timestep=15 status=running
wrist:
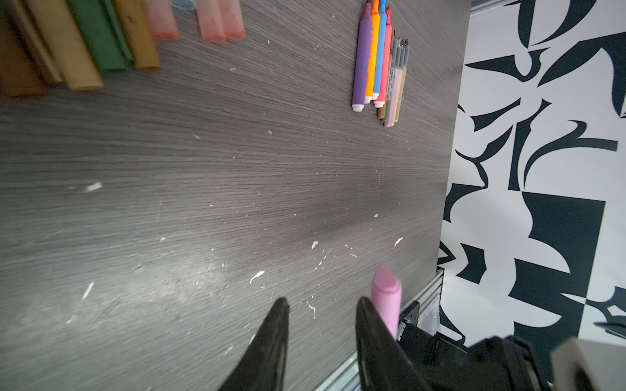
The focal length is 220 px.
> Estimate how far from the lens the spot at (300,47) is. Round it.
8 inches
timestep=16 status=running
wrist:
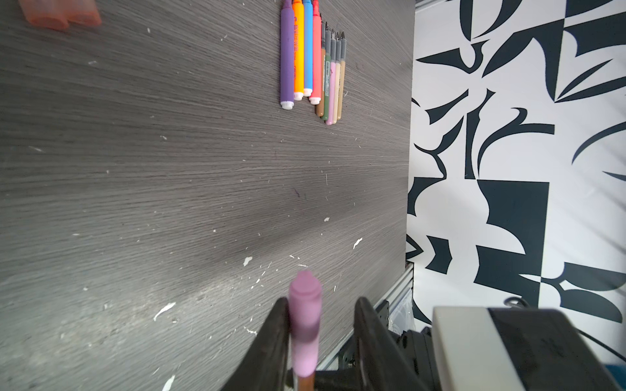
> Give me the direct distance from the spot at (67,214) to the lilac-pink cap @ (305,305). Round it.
6 inches
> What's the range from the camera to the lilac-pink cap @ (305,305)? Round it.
3 inches
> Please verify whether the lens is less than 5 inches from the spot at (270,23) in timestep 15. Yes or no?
no
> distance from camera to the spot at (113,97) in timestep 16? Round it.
6 inches
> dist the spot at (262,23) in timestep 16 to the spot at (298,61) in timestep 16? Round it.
2 inches
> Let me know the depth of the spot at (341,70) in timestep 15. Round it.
10 inches
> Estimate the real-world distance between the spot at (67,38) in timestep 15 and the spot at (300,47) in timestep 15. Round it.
6 inches
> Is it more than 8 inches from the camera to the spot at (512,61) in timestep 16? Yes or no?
yes
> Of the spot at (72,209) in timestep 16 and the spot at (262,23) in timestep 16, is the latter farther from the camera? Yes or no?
yes
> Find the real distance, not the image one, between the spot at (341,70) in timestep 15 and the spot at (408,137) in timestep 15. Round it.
8 inches
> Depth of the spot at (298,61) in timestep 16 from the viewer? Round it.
10 inches
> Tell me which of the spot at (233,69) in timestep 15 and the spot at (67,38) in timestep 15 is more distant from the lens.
the spot at (233,69) in timestep 15
